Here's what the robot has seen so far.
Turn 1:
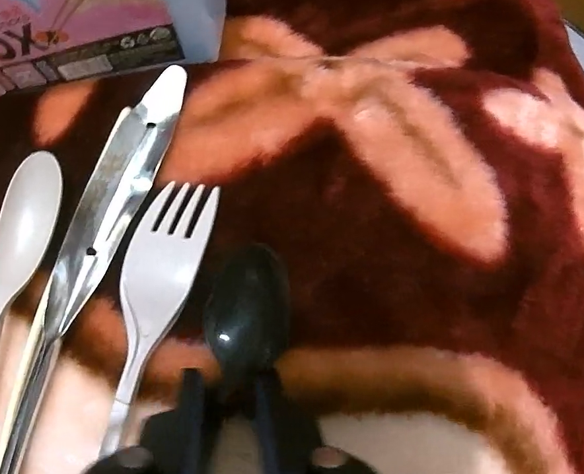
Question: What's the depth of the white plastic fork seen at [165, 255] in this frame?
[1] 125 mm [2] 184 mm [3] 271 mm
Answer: 1

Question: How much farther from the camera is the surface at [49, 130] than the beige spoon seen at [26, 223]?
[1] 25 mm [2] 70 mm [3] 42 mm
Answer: 1

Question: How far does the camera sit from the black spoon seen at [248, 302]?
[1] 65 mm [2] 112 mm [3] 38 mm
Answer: 2

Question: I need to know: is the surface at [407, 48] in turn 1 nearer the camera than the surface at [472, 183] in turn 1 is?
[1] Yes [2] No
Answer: 2

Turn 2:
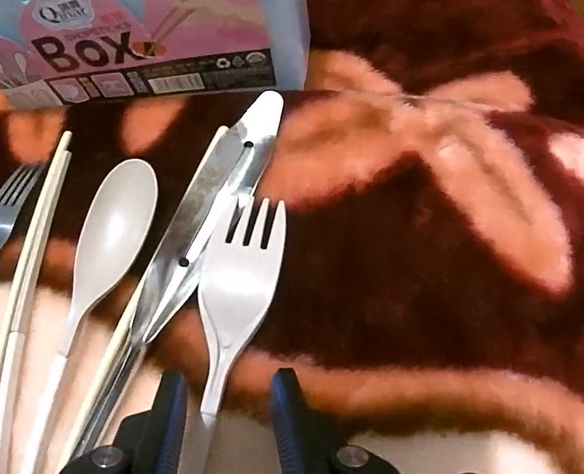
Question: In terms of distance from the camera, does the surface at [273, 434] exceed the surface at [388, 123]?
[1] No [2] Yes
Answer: 1

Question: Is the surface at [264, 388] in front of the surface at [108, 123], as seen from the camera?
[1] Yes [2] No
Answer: 1

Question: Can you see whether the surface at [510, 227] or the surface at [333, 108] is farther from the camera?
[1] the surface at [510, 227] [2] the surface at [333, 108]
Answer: 2

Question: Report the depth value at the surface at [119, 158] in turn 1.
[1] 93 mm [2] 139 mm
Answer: 2

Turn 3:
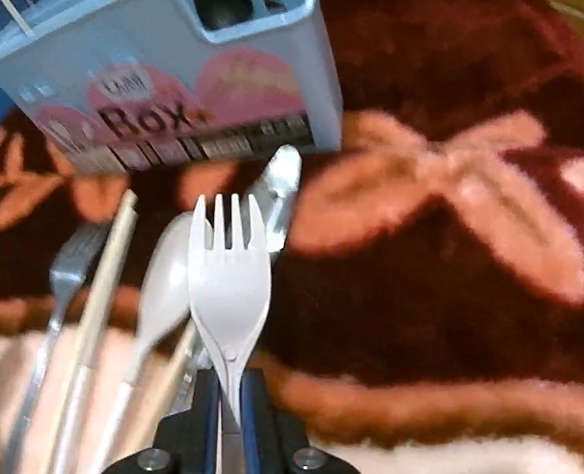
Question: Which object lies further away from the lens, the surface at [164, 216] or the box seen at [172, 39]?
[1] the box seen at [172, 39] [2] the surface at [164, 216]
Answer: 2

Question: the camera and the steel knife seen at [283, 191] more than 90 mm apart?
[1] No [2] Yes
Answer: 2

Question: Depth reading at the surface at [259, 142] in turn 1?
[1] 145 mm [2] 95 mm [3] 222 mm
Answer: 1

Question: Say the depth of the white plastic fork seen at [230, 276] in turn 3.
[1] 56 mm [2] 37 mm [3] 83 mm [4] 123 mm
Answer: 4

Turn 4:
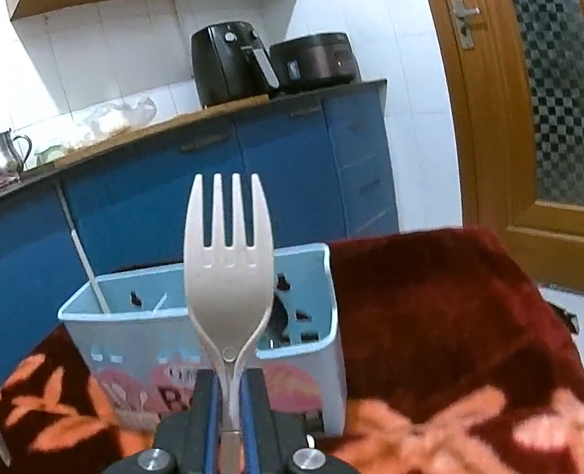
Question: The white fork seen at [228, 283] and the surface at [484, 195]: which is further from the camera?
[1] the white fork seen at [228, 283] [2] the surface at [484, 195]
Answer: 2

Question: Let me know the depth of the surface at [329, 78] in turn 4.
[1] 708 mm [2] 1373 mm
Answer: 2

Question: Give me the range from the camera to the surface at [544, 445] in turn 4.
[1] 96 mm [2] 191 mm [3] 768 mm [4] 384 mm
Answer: 2

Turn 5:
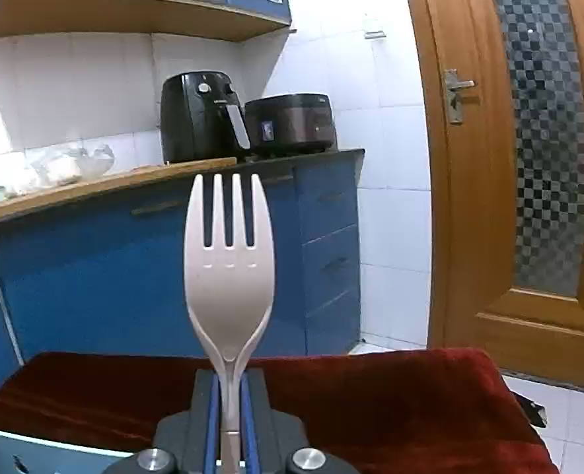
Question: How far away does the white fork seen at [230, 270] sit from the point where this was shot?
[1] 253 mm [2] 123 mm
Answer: 2

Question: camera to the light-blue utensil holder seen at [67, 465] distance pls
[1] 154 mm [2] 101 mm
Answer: 1

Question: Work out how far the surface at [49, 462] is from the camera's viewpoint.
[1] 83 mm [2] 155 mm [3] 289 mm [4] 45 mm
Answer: 2

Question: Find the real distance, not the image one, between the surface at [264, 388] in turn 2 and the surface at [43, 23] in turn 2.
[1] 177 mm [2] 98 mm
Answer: 1

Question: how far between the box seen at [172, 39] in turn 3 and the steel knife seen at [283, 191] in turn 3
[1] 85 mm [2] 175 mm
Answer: 1

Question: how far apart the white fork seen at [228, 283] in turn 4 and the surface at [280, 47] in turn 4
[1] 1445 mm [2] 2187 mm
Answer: 1

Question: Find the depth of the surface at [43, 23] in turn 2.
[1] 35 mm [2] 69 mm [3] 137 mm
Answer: 3

